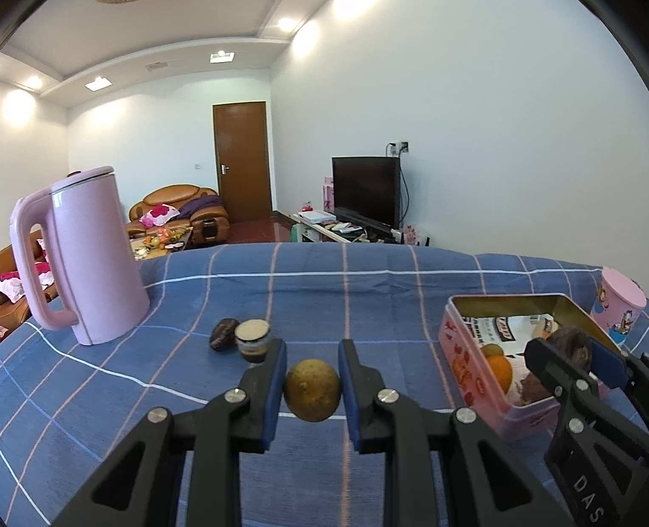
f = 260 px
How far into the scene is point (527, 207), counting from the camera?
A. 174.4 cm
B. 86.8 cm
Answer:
B
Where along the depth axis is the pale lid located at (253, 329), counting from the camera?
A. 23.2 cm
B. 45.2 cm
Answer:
A
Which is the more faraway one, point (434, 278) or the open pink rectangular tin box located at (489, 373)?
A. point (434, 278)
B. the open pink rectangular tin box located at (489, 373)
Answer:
A
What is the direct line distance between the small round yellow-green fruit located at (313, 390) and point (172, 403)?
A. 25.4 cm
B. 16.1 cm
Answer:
B
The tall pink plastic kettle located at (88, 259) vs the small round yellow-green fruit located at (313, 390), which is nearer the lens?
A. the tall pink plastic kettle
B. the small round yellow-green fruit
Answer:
B
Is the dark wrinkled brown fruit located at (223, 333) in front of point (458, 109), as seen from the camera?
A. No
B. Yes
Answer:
B
